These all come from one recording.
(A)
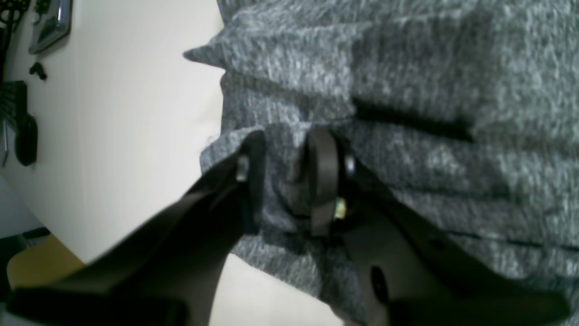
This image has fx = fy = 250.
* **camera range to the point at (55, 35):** 0.327 m
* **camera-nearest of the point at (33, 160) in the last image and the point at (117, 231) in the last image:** the point at (117, 231) in the last image
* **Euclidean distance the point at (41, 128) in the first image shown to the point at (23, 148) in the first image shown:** 0.068 m
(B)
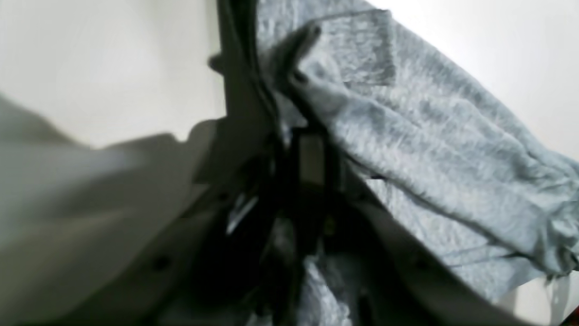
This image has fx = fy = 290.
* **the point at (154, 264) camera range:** 0.061 m
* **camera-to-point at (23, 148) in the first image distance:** 0.470 m
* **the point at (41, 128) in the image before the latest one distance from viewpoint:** 0.454 m
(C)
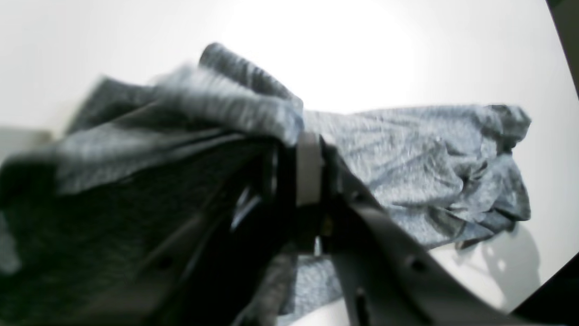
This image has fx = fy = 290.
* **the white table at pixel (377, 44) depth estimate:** 0.303 m
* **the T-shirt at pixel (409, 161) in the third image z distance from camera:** 0.263 m
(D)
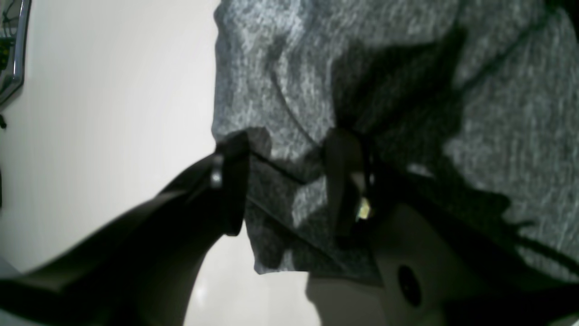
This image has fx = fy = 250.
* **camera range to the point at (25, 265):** 0.358 m
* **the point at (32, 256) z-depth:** 0.333 m
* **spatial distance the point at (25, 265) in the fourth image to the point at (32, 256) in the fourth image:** 0.052 m
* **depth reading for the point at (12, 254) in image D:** 0.388 m
